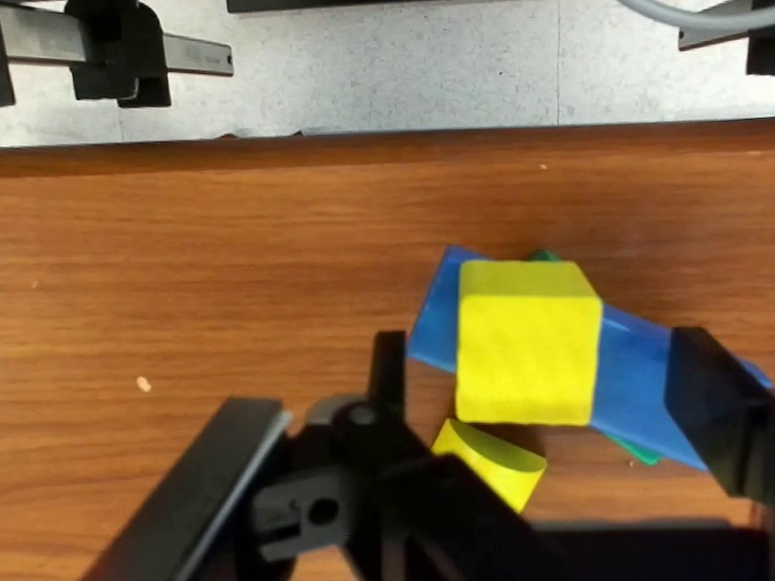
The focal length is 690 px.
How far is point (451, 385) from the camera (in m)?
0.225
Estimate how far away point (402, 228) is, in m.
0.209
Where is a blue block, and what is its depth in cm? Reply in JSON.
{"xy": [633, 418], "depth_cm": 17.3}
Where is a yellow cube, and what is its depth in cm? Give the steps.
Position in the image: (528, 299)
Opposite edges: (527, 424), (531, 262)
Size in pixels = sqrt((531 - 527)^2 + (424 - 262)^2) = 162 px
Physical size ≈ 3.9 cm
Depth = focal length * physical size / size in pixels = 690 * 3.9 / 162 = 16.6 cm
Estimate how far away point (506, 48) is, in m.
0.929
